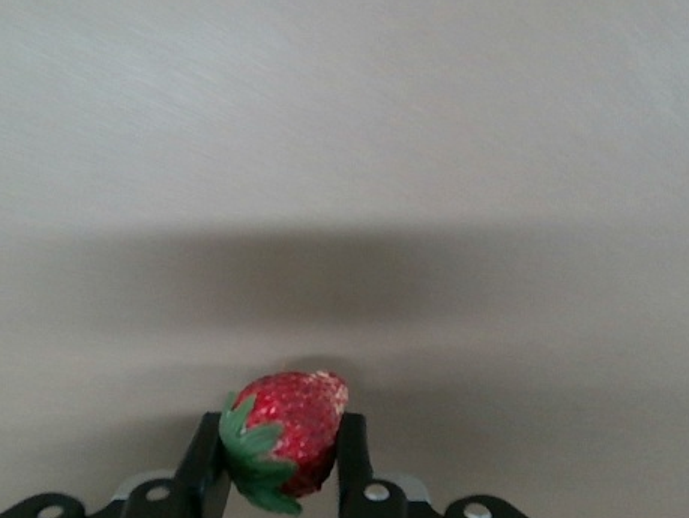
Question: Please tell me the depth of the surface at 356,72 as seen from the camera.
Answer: Roughly 172 mm

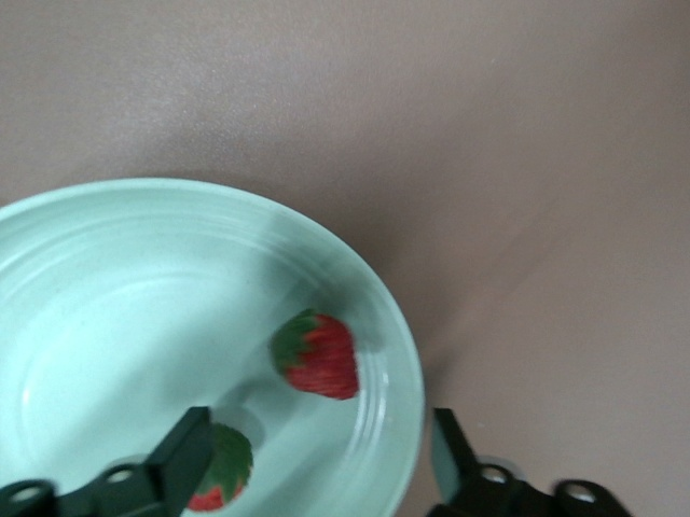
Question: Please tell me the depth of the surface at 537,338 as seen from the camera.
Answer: Roughly 214 mm

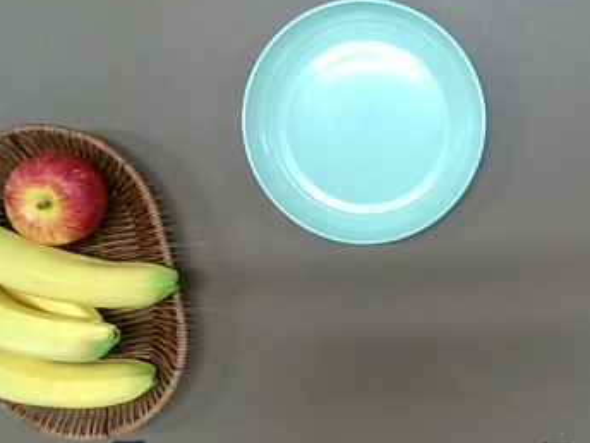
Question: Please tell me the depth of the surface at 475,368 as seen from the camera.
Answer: Roughly 569 mm

